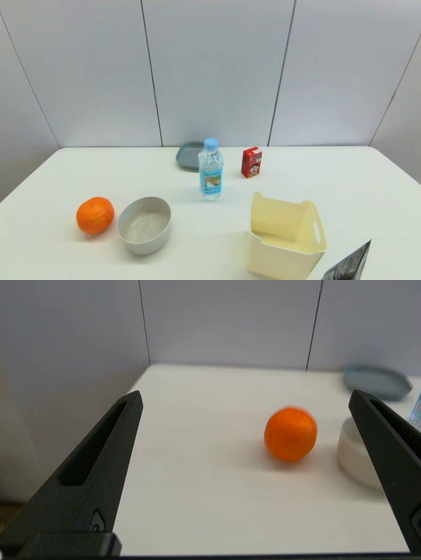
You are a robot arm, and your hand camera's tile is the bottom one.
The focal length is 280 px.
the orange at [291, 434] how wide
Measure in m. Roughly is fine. 0.07
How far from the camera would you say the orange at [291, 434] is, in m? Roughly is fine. 0.37
